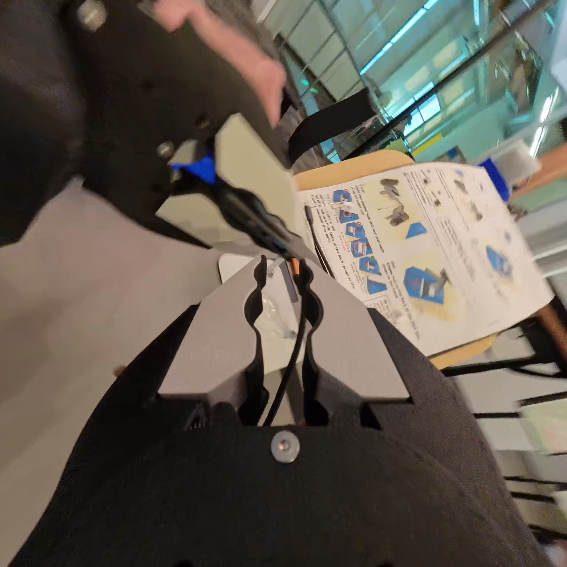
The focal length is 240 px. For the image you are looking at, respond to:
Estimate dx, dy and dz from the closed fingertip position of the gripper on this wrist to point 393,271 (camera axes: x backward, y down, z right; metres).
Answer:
(-0.193, -0.002, 0.159)

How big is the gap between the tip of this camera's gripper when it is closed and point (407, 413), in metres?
0.109

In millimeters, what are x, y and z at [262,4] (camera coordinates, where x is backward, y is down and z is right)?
(-3707, -4352, -334)

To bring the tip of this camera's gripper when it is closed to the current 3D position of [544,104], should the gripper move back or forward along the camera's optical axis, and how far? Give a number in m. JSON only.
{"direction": "forward", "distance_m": 3.052}

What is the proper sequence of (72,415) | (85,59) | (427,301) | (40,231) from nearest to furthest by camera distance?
1. (85,59)
2. (72,415)
3. (40,231)
4. (427,301)

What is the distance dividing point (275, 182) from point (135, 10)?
81mm

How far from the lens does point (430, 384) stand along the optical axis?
0.067 metres

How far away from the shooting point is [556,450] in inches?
37.62

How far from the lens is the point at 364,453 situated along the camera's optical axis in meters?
0.049

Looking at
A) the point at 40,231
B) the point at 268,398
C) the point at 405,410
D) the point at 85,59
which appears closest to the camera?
the point at 405,410

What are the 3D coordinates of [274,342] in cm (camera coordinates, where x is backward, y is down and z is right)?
(-44.9, 11.1, -1.8)

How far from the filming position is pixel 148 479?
1.76 inches

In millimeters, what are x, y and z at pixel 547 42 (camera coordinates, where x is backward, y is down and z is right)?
(-2521, -2549, 2793)

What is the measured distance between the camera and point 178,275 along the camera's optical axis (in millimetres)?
371

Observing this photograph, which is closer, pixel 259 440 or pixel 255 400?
pixel 259 440

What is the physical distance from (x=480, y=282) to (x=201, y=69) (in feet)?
1.379

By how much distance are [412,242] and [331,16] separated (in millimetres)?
5602

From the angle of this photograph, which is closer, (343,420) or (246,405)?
(343,420)

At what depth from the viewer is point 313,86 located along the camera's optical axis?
13.938 feet

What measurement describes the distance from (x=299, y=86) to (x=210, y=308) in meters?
5.094

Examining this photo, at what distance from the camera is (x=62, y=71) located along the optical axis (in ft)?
0.147

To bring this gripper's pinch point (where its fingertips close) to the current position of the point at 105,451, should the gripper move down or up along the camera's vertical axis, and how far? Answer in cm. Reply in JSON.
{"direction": "down", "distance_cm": 5.1}

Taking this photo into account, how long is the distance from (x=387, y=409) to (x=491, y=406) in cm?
483.1

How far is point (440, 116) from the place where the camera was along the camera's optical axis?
4.956m

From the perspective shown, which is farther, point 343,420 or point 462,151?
point 462,151

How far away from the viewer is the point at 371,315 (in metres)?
0.090

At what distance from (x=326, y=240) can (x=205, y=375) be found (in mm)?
302
